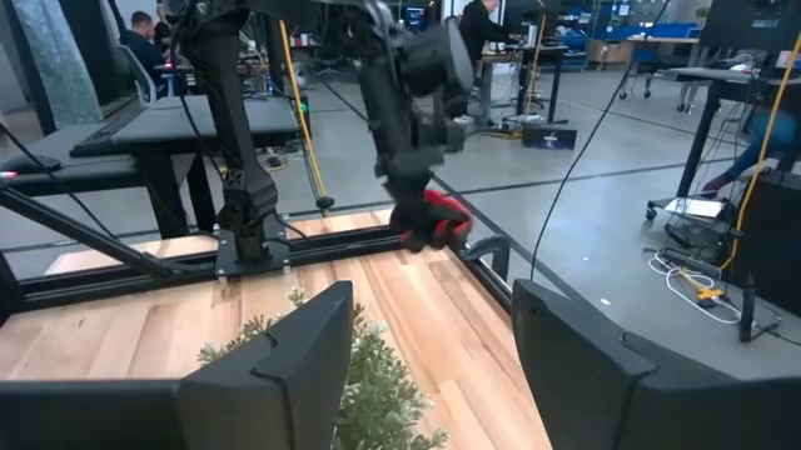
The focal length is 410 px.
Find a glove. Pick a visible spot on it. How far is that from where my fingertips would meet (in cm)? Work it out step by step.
Where the fingertips would meet: pixel (436, 296), depth ≈ 10.9 cm
Glove: pixel (432, 220), depth ≈ 51.9 cm
Ahead = object depth - fingertip depth = 51.9 - 10.9 = 41.0 cm
Right of the fingertips ≈ 3.5 cm
Down from the fingertips ≈ -2.7 cm
Distance = sqrt(ahead^2 + right^2 + down^2) = sqrt(41.0^2 + 3.5^2 + (-2.7)^2) = 41.2 cm
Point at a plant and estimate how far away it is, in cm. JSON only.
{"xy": [384, 405], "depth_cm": 26.3}
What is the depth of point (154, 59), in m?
4.019
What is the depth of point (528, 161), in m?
4.006
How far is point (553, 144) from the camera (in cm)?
434.3
